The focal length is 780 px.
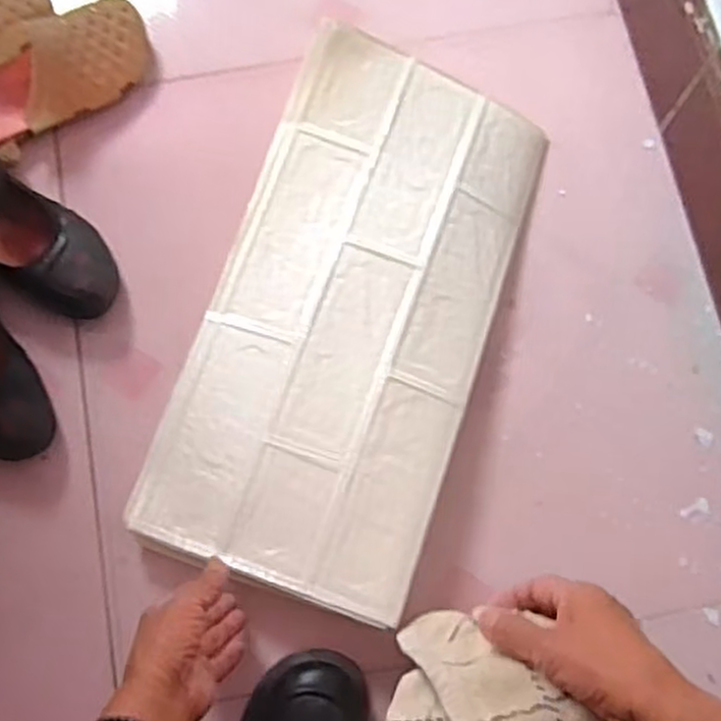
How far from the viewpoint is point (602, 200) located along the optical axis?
30.87 inches

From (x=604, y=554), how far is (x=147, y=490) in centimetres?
40.6

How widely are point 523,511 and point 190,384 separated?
319 mm

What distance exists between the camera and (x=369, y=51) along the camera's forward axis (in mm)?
751

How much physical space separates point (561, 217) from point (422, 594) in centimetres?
38.7

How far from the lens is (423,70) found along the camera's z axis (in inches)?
30.06

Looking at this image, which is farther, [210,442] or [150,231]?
[150,231]

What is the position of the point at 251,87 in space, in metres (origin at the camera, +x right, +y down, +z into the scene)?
(-0.114, -0.274, 0.817)

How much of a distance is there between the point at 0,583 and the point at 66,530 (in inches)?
2.94

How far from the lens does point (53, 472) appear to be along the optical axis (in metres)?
0.680

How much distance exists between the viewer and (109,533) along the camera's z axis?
67.5cm

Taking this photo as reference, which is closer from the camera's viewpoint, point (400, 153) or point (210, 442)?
point (210, 442)

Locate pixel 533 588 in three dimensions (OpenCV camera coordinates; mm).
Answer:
(112, 152, 503)

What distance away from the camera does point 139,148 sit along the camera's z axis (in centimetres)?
79.6

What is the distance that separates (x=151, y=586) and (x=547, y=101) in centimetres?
60.7

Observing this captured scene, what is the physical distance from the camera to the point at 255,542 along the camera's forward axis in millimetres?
631

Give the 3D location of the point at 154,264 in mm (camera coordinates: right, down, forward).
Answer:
(-201, -88, 755)

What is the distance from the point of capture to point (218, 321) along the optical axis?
69.3 centimetres

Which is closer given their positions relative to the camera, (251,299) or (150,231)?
(251,299)

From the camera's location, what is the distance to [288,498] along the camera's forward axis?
64.0 cm

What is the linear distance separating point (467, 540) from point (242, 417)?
22.6 cm
